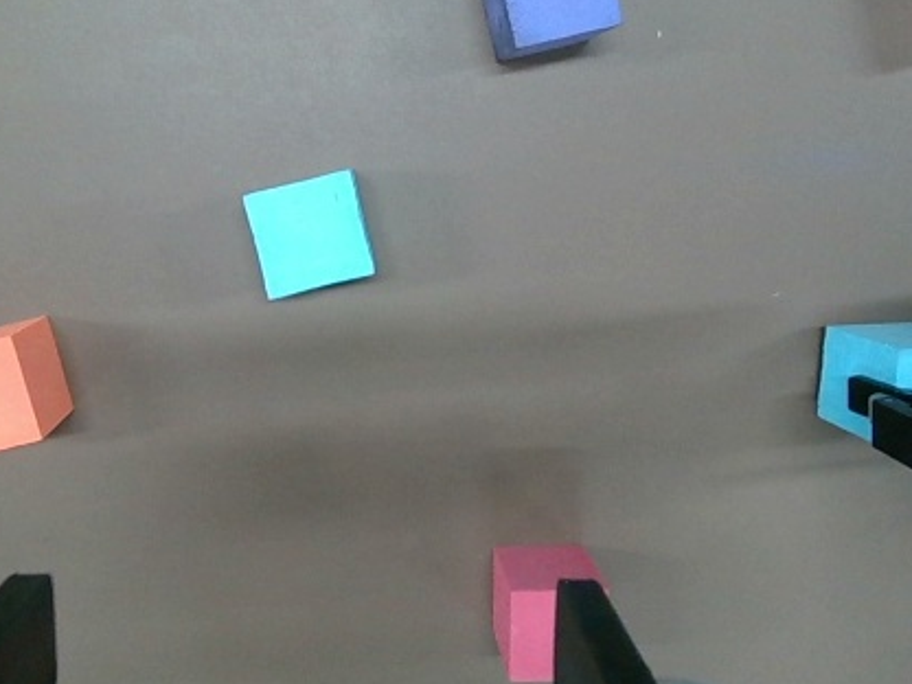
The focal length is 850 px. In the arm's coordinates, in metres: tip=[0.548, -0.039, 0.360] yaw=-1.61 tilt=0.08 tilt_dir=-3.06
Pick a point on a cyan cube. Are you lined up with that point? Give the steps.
Cyan cube: at (899, 378)
Where the gripper would land: (340, 279)
Gap right in the image ≈ 0.312 m
Gap up in the image ≈ -0.049 m
Image right, in the arm's axes = (cos(yaw), sin(yaw)) = (cos(-1.61), sin(-1.61)) = (-0.039, -0.999)
Image up, in the arm's axes = (-sin(yaw), cos(yaw)) = (0.999, -0.039)
Move = gap right × image right + gap up × image up = 0.312 × (-0.039, -0.999) + (-0.049) × (0.999, -0.039) = (-0.061, -0.310) m
New position = tip + move = (0.548, -0.039) + (-0.061, -0.310) = (0.487, -0.349) m
Length of the move = √((-0.061)² + (-0.310)²) = 0.316 m
Lined up (within 0.02 m)? 0.316 ≥ 0.02, so no
